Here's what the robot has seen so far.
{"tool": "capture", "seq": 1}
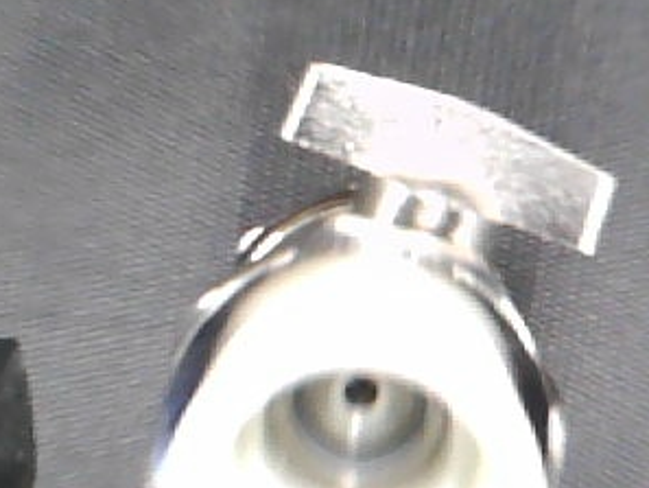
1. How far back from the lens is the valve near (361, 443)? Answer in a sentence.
It's about 15.1 cm away.
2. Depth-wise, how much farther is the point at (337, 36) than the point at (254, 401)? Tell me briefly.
Roughly 8.7 cm farther from the camera.
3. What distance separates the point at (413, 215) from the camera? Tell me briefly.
Looks like 16.2 cm.
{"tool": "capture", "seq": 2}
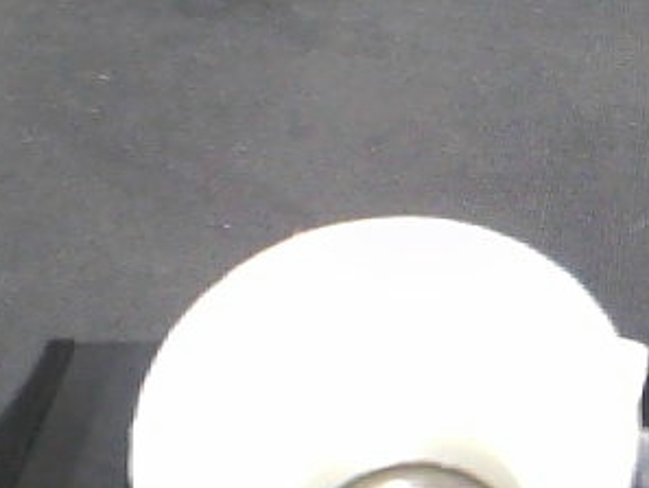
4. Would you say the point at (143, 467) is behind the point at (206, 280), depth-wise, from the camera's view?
No.
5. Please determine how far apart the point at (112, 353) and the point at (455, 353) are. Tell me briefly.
Looks like 3.4 cm.
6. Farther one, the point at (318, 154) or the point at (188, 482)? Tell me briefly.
Looks like the point at (318, 154).
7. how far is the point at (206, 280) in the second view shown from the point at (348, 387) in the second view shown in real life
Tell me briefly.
50.3 cm
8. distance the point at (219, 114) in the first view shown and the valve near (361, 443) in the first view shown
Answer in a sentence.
That's roughly 8.4 cm.
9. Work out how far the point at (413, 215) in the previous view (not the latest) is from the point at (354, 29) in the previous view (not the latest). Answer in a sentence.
It's about 6.0 cm.
